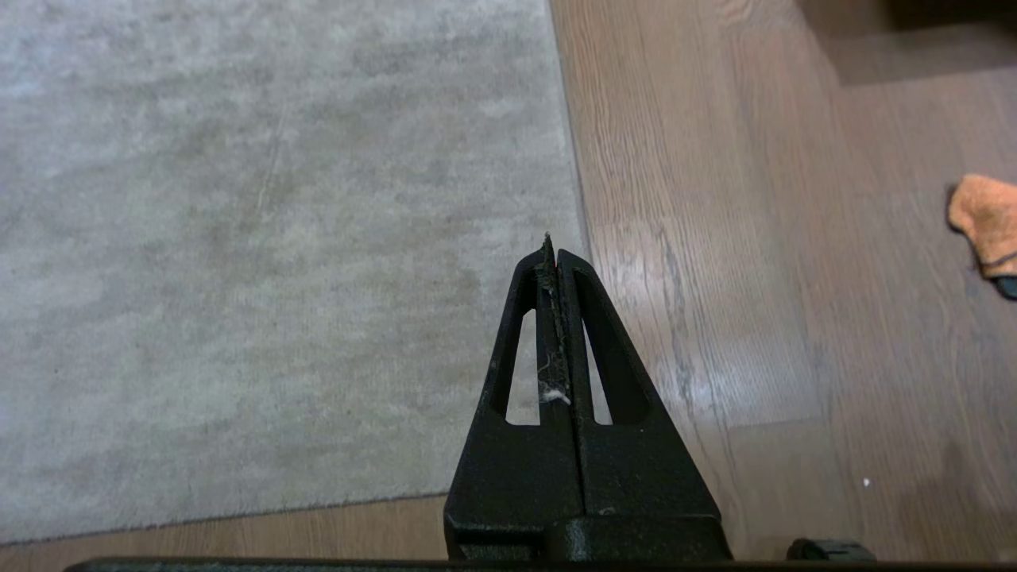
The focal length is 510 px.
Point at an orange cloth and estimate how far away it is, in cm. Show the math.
Position in the image: (983, 201)
Edges: (982, 176), (982, 274)
Apparent size = 274 - 176 = 98 px
Actual size: about 13.5 cm
Depth = focal length * actual size / apparent size = 510 * 13.5 / 98 = 70.3 cm
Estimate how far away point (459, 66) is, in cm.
79.9
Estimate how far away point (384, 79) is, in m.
0.797
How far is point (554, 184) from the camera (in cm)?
74.2
